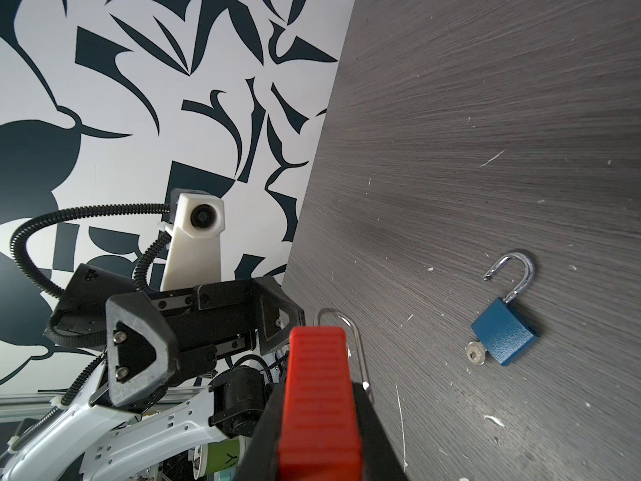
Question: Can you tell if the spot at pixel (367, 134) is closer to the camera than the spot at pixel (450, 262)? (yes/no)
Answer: no

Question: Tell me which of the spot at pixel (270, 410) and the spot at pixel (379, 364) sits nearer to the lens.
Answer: spot at pixel (270, 410)

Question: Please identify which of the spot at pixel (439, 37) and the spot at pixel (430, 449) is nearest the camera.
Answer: spot at pixel (430, 449)

